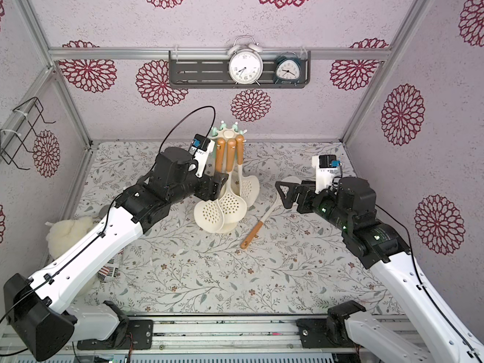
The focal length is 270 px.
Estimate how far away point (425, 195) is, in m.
0.84
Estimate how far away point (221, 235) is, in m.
0.95
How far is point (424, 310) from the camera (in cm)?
43.2
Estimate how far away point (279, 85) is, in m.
0.93
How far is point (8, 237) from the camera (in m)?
0.78
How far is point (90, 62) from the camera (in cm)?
98.3
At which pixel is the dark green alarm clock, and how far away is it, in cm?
(288, 70), 91.5 cm
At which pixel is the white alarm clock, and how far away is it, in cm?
(246, 64), 88.9 cm
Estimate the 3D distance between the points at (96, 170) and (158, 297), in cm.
58.2
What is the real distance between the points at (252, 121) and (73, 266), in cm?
96.5
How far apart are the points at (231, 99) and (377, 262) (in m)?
0.80
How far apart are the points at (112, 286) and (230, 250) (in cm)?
39.0
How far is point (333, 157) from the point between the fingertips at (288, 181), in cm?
14.2
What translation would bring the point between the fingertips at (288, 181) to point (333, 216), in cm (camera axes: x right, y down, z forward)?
5.3, 6.8, -14.4
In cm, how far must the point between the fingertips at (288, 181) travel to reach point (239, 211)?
21.8
